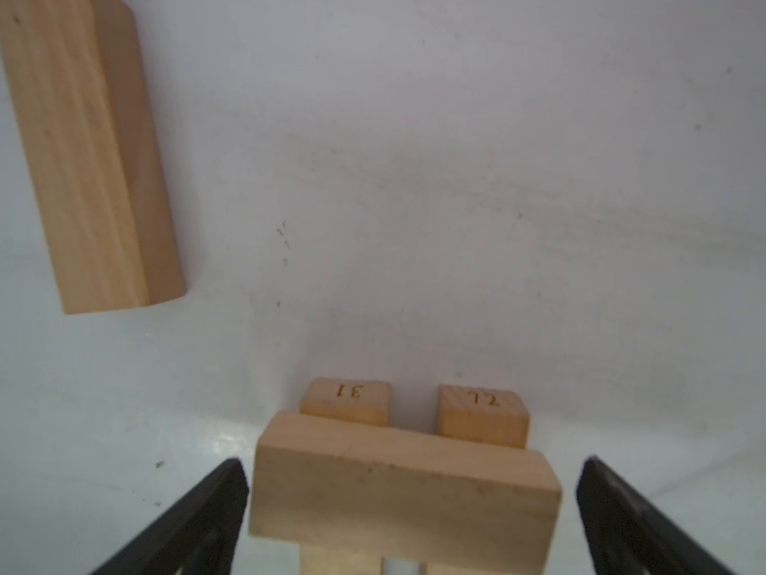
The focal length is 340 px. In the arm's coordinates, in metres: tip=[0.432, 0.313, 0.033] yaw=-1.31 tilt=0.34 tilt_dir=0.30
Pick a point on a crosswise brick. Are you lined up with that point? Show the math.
Crosswise brick: at (404, 508)
Where the gripper would land: (406, 478)
Gap right in the image ≈ 0.000 m
Gap up in the image ≈ 0.000 m
Image right, in the arm's axes = (cos(yaw), sin(yaw)) = (cos(-1.31), sin(-1.31)) = (0.258, -0.966)
Image up, in the arm's axes = (-sin(yaw), cos(yaw)) = (0.966, 0.258)
Move = gap right * image right + gap up * image up = 0.000 * (0.258, -0.966) + 0.000 * (0.966, 0.258) = (0.000, 0.000) m
Target = tip + move = (0.432, 0.313) + (0.000, 0.000) = (0.432, 0.313) m
Length of the move = sqrt(0.000^2 + 0.000^2) = 0.000 m
Lined up (within 0.02 m)? 0.000 < 0.02, so yes
